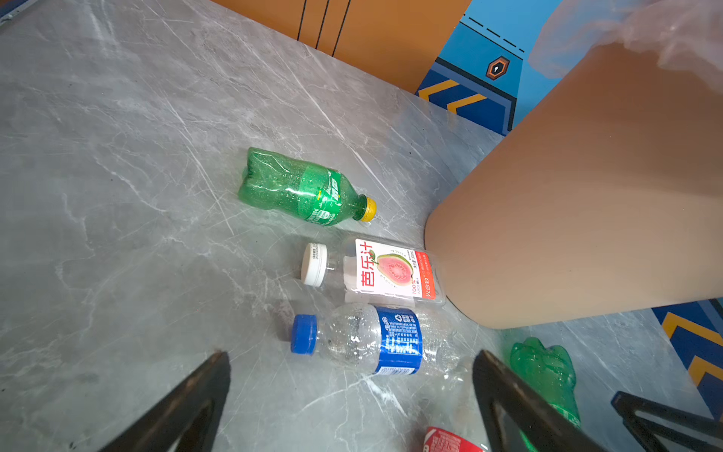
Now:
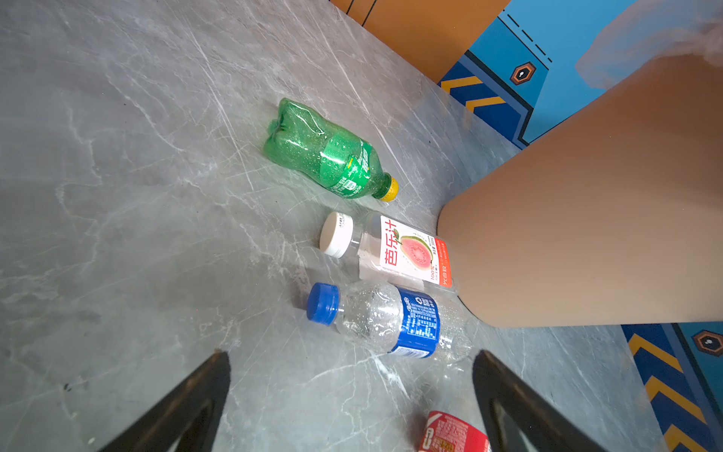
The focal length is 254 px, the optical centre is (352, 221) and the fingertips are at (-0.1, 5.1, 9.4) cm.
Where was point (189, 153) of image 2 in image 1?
[172, 212]
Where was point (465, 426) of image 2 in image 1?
[457, 440]
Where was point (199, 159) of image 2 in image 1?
[180, 216]
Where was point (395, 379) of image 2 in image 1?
[389, 398]
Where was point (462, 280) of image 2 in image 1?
[453, 287]
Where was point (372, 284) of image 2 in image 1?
[352, 307]
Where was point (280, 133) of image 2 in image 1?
[249, 180]
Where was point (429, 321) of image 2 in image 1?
[409, 337]
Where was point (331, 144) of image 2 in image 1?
[298, 181]
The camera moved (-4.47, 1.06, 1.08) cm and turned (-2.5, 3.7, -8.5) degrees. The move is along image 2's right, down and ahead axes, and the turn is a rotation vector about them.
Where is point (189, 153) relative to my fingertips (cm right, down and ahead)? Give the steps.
In image 1: (172, 212)
Lens distortion: small
Without the rotation = (172, 212) rotated by (2.5, -3.7, 8.5) degrees = (150, 171)
Parallax in x = 150 - 189 = -39 px
Pixels from centre = 150 - 352 = -202 px
Depth = (focal length × move right - pixels from centre × move ahead) / parallax = (254 × (-4.47) - (-202) × 1.08) / (-39) = (-1135.38 - (-218.16)) / (-39) = -917.22 / (-39) = 23.5 cm
Right of the camera ≈ -15.0 cm
Down from the camera ≈ -5.9 cm
From the fingertips = (right, down, depth) - fingertips = (-15.0, -5.9, 23.5) - (-0.1, 5.1, 9.4) = (-14.9, -11.0, 14.1) cm
Would closing now pinch that exact spot? no
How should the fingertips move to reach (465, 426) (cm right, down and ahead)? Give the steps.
In image 1: (457, 440)
Lens distortion: small
Without the rotation = (457, 440) rotated by (2.5, -3.7, 8.5) degrees = (404, 428)
Parallax in x = 404 - 465 = -61 px
Pixels from centre = 404 - 352 = 52 px
Depth = (focal length × move right - pixels from centre × move ahead) / parallax = (254 × (-4.47) - 52 × 1.08) / (-61) = (-1135.38 - 56.16) / (-61) = -1191.54 / (-61) = 19.5 cm
Right of the camera ≈ 8.7 cm
Down from the camera ≈ 14.7 cm
From the fingertips = (right, down, depth) - fingertips = (8.7, 14.7, 19.5) - (-0.1, 5.1, 9.4) = (8.8, 9.6, 10.1) cm
Would closing now pinch that exact spot? no
